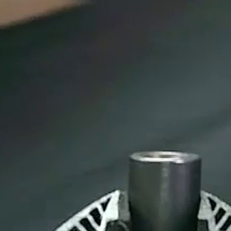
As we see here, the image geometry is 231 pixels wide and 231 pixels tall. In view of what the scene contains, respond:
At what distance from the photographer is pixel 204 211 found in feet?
0.401

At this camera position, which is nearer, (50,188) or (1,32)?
(50,188)

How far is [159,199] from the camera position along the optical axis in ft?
0.397

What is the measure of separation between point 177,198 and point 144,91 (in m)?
0.239

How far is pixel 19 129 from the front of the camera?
0.335m

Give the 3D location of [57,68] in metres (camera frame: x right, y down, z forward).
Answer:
(-0.044, -0.036, 0.381)

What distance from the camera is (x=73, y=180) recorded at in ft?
0.987

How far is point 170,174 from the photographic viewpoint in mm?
120

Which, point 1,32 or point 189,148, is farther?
point 1,32

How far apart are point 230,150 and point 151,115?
0.061m

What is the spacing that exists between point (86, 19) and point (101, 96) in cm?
10.1

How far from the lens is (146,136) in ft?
1.062

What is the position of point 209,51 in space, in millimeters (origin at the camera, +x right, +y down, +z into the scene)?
(76, -52, 389)

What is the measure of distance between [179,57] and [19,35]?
0.134m

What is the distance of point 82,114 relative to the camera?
34.3cm

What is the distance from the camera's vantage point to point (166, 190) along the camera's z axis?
0.120 meters

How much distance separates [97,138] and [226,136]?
86 millimetres

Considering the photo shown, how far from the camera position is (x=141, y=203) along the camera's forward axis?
124 mm

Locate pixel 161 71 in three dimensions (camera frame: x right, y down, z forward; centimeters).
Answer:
(3.5, -3.4, 37.3)

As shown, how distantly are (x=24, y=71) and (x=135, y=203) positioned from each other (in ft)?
0.891
